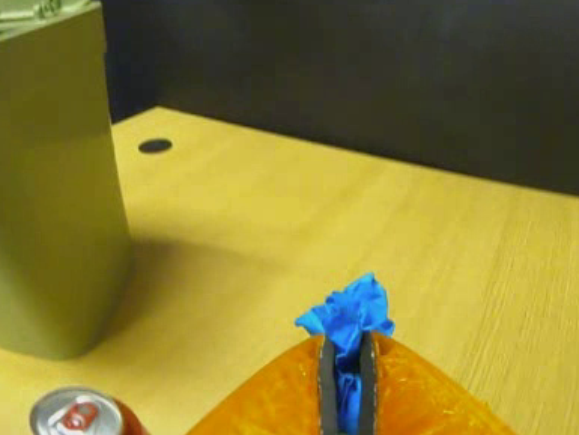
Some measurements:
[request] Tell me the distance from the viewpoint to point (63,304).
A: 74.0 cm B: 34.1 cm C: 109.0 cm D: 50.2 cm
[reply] B
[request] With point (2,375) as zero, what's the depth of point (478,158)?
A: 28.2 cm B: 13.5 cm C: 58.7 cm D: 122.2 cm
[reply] A
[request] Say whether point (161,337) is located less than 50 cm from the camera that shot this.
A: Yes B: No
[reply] A
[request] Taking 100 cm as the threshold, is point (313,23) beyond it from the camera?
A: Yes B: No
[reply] B
